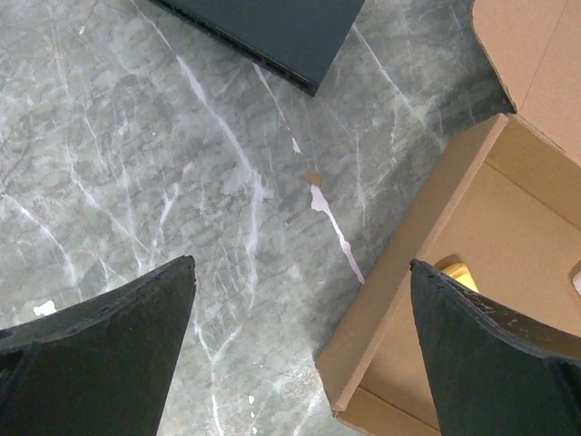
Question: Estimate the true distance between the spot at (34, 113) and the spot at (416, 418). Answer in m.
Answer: Looks like 0.309 metres.

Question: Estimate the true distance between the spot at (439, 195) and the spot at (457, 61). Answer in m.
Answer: Looks like 0.108 metres.

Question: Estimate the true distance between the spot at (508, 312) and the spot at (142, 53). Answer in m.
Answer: Looks like 0.243 metres.

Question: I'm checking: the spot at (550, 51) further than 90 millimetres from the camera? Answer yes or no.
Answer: Yes

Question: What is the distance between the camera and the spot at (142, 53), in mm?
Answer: The camera is 244 millimetres from the spot at (142, 53).

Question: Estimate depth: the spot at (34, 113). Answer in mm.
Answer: 240 millimetres.

